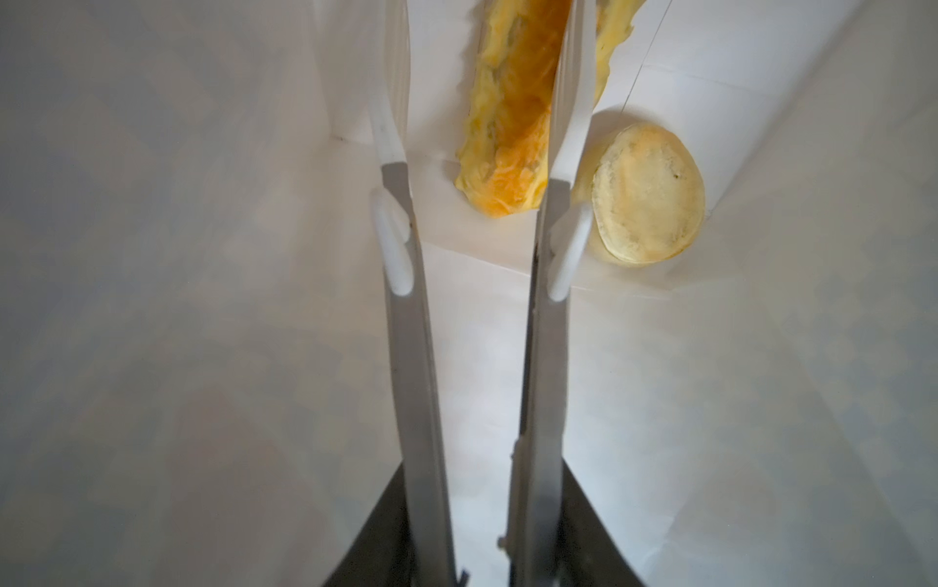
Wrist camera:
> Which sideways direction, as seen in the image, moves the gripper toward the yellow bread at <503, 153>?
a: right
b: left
a
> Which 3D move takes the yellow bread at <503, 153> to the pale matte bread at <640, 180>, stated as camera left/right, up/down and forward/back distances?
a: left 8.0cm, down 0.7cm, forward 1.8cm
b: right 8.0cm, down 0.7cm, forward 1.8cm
b
